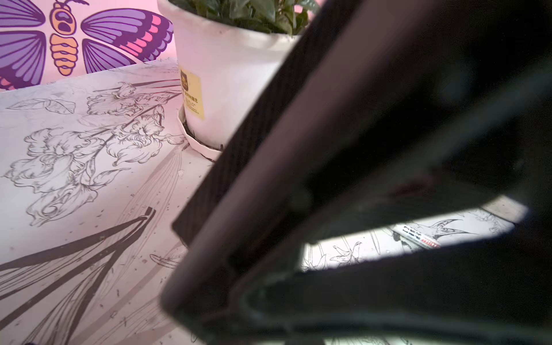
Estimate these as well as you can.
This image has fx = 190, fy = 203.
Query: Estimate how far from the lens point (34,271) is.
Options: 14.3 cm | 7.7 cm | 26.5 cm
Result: 14.3 cm
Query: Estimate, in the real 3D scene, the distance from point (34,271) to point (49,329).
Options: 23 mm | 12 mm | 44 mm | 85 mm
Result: 44 mm
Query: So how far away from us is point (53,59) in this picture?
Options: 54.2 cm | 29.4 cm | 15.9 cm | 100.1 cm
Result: 29.4 cm
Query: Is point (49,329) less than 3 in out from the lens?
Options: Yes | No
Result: No
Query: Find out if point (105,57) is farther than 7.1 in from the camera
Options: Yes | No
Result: Yes
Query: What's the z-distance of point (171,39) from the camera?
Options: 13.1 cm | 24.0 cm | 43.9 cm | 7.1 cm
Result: 43.9 cm
